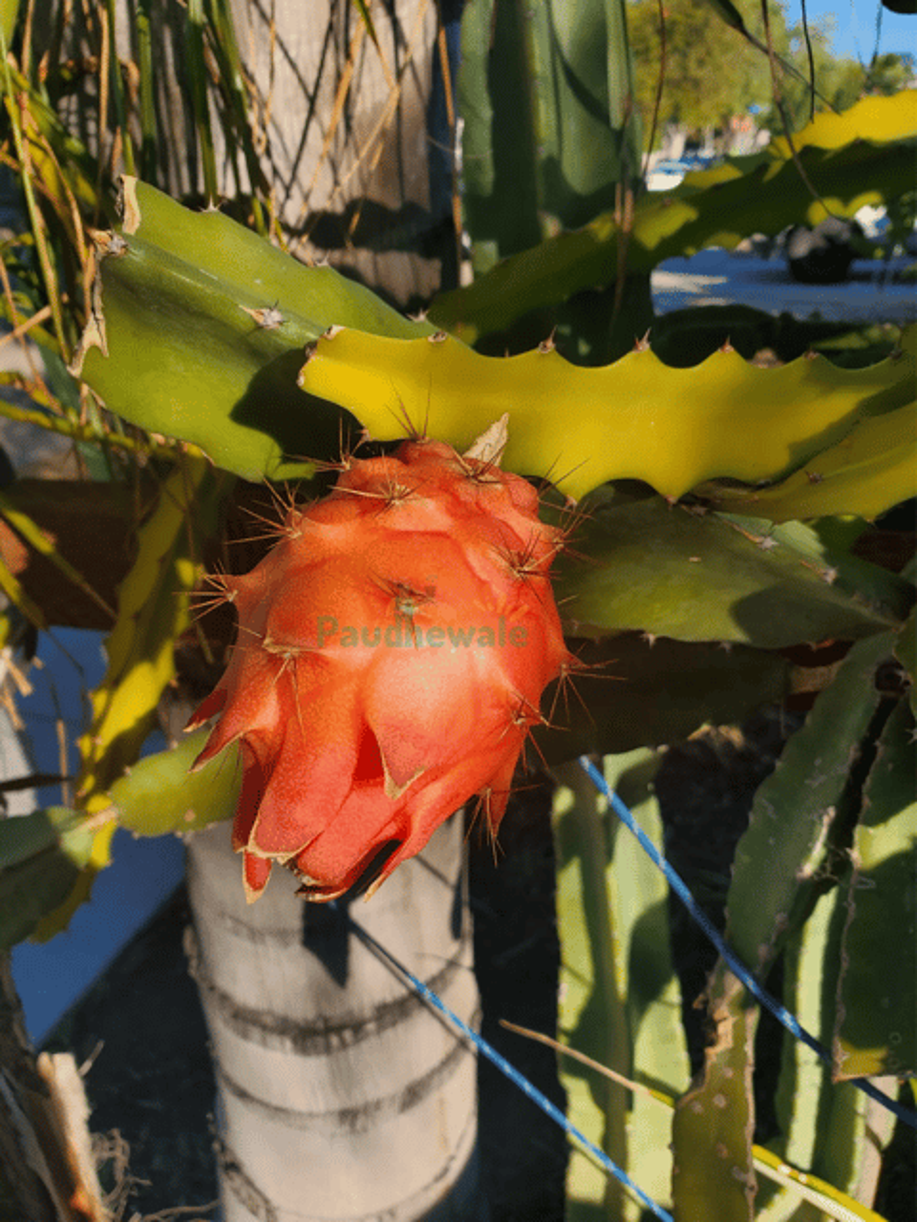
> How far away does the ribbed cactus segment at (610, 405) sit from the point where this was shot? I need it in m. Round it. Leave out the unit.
0.33
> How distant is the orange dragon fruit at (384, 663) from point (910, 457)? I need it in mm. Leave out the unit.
170
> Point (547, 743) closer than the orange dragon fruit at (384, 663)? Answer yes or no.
no
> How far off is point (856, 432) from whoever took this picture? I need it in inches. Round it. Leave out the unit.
13
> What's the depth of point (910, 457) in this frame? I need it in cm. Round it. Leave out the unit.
34
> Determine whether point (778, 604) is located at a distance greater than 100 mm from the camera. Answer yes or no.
yes
